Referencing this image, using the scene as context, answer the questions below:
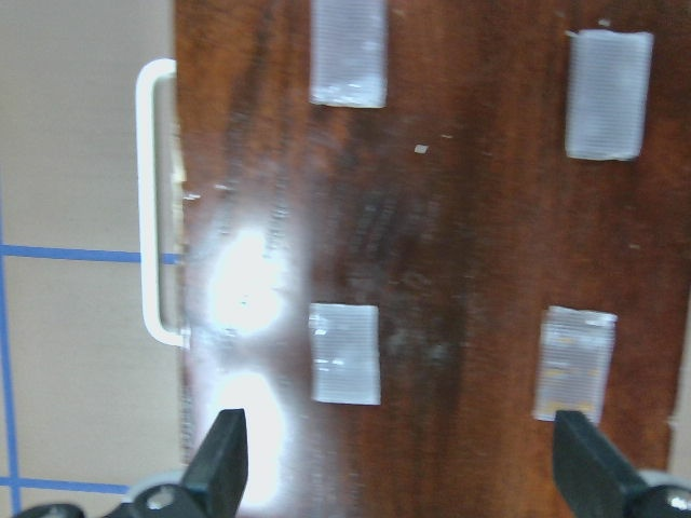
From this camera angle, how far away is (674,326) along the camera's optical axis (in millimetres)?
253

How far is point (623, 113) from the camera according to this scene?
0.779ft

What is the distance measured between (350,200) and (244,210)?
5.2 cm

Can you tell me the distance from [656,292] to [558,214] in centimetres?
6.5

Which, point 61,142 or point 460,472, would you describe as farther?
point 61,142

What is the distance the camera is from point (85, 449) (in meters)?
0.492

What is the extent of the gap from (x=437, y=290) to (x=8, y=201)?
42.0 cm

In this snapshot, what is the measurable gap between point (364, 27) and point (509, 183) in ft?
0.332

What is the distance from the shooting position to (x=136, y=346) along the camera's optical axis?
47.6cm

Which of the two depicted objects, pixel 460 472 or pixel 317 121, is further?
pixel 460 472

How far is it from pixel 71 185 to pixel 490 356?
39.9 cm

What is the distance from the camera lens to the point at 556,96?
9.34 inches

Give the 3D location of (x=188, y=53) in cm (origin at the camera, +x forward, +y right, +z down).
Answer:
(23.6, -7.5, -9.8)

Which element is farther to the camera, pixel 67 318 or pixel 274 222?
pixel 67 318

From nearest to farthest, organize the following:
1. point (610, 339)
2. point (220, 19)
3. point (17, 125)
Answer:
point (220, 19)
point (610, 339)
point (17, 125)

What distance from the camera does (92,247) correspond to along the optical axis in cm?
46.4

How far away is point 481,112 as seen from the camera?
0.785 ft

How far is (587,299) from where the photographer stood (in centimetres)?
25.2

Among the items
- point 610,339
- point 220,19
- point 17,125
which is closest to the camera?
point 220,19

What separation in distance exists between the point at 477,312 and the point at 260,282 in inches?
4.35

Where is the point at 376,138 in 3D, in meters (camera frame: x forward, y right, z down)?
(0.241, 0.013, -0.059)

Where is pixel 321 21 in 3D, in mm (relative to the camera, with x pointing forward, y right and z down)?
(233, -13, -112)

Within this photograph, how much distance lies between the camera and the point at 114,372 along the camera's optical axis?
480 mm
